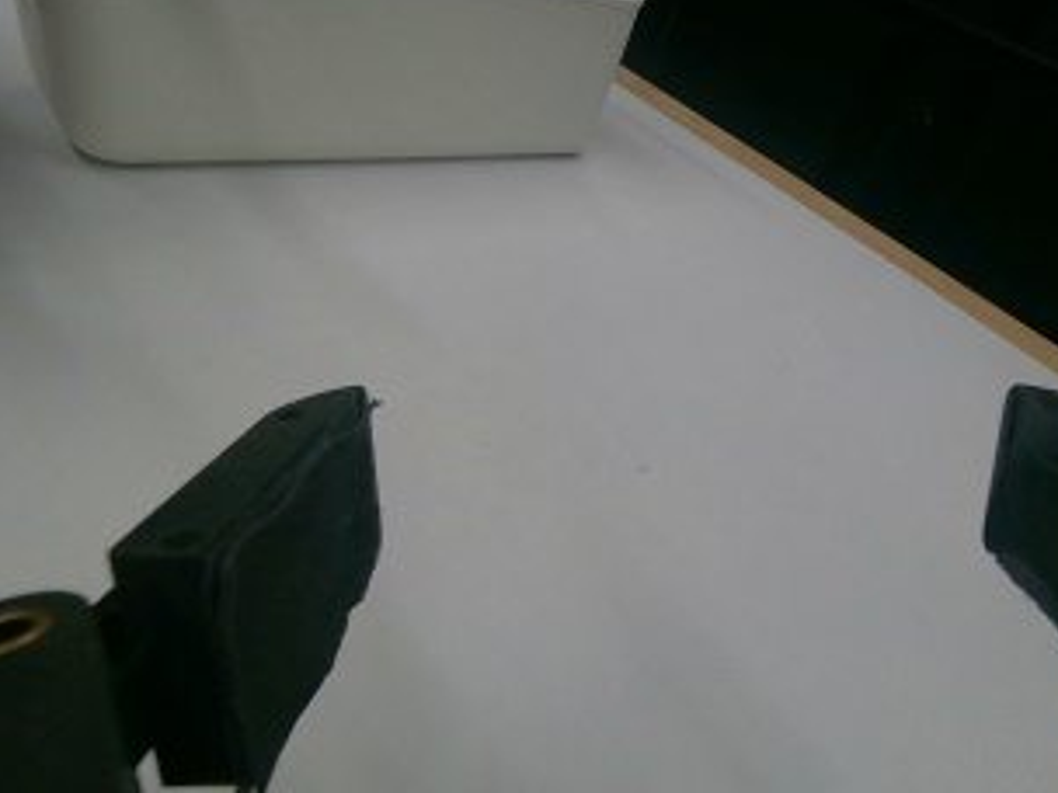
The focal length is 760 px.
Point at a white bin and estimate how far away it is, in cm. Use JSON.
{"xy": [214, 57], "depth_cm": 29.2}
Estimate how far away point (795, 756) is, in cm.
19.3
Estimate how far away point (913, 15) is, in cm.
111.3
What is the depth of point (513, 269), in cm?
33.3
